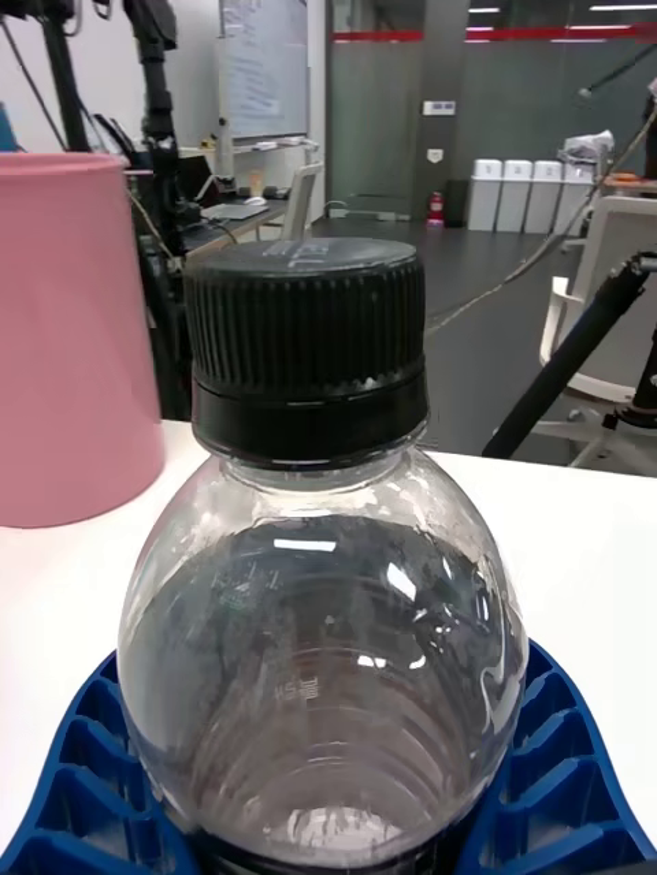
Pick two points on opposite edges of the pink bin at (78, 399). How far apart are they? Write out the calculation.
Real size ≈ 25.5 cm
Edges: (82, 155), (82, 518)
Apparent size = 518 − 155 = 363 px
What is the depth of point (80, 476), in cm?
35.8
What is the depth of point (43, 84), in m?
2.016
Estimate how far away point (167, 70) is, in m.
2.810
